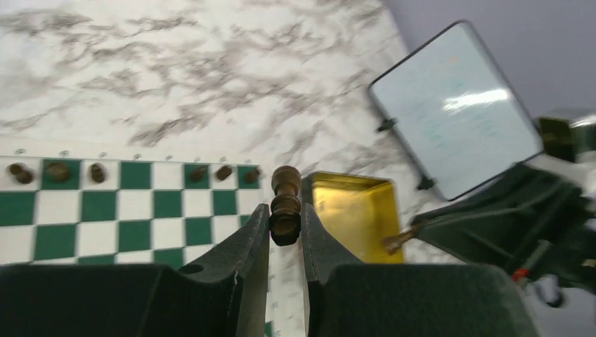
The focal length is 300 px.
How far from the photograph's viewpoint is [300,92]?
552 millimetres

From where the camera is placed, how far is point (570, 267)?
262 millimetres

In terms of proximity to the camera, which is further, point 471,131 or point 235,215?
point 471,131

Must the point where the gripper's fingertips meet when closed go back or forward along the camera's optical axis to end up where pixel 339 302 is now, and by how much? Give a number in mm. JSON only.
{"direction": "back", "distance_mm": 114}

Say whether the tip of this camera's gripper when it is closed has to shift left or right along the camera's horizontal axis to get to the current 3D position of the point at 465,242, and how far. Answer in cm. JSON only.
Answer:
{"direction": "right", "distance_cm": 15.0}

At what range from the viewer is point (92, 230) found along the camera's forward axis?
338 millimetres

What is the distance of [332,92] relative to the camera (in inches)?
23.34

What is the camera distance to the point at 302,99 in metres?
0.550

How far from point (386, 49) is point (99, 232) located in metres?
0.685

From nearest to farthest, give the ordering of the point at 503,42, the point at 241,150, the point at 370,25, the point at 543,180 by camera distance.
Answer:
1. the point at 543,180
2. the point at 241,150
3. the point at 503,42
4. the point at 370,25

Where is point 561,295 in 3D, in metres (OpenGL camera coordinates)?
(0.273, -0.130, -0.316)

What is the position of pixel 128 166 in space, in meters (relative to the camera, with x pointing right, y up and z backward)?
(-0.214, 0.007, -0.375)

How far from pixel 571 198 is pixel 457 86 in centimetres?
39.3

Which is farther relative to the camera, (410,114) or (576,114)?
(410,114)

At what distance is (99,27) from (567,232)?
56.5cm

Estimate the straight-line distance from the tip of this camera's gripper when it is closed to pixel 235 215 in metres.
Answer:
0.293

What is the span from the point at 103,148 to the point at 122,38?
16.3cm

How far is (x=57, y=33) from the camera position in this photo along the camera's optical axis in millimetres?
377

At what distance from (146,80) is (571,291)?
92.8cm

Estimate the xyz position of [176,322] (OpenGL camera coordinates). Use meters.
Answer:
(-0.016, -0.019, -0.039)

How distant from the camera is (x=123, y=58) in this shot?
1.343 ft

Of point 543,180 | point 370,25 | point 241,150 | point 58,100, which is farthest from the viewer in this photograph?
point 370,25

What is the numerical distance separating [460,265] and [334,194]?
0.489 metres

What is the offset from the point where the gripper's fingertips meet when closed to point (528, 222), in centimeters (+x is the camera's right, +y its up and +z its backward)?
(19.7, -2.3, -10.2)

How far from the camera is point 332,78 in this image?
60.4 centimetres

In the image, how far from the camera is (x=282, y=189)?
16.6cm

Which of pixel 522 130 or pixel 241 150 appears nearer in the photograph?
pixel 241 150
